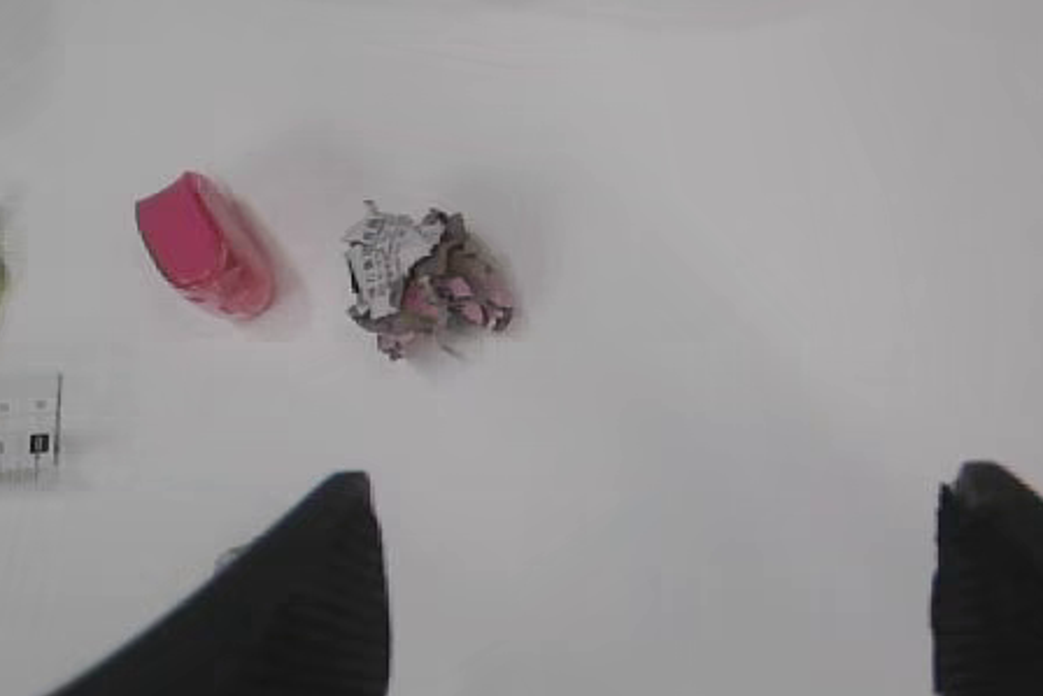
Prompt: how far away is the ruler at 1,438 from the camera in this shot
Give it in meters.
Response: 0.31 m

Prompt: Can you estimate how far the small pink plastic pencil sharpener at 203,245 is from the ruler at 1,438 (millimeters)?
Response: 80 mm

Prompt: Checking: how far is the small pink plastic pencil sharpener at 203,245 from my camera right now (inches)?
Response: 12 in

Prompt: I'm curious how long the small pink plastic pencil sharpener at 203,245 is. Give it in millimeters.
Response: 40 mm

